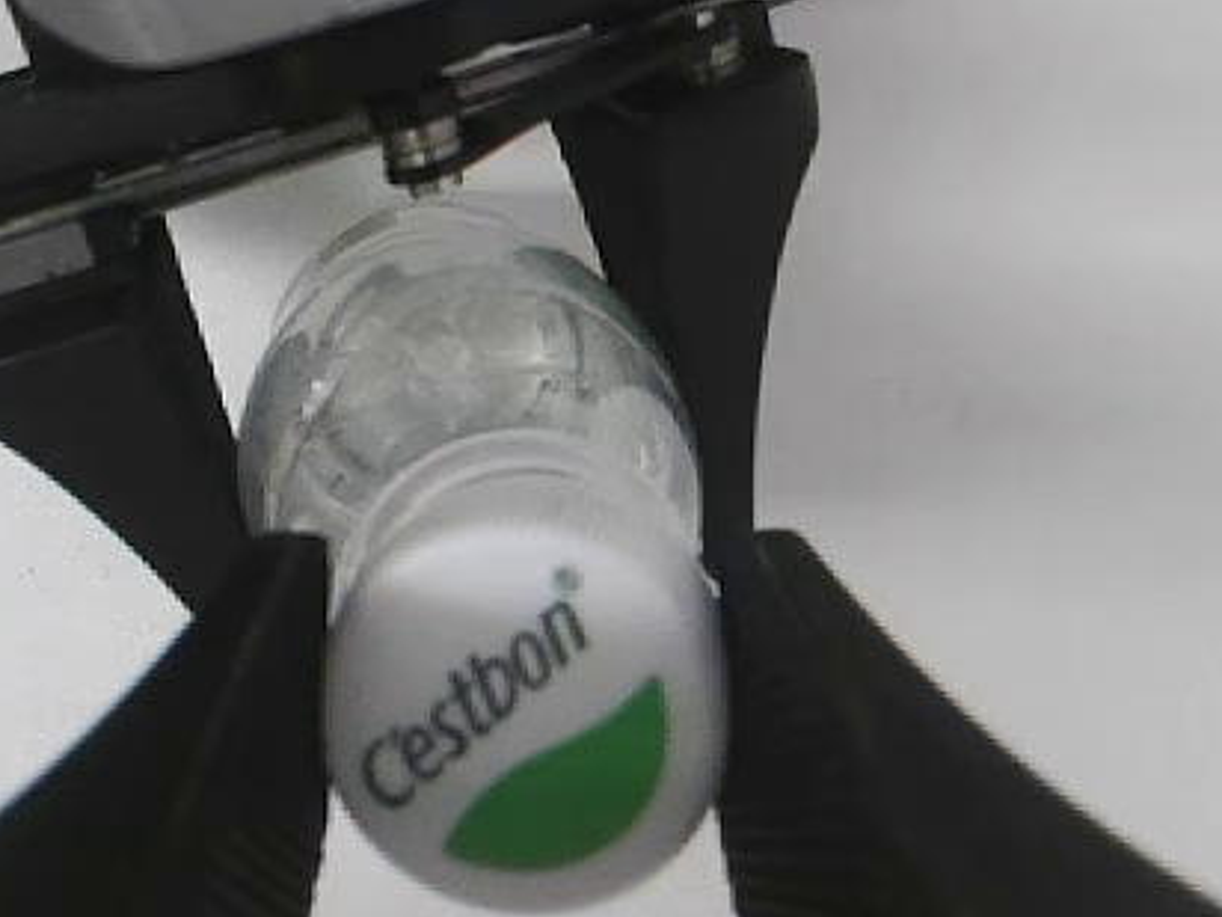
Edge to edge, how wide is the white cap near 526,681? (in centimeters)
2.9 cm
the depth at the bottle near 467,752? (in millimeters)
106 mm
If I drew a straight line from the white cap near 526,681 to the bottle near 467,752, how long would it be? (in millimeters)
7 mm
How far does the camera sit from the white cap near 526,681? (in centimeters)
10.5 cm
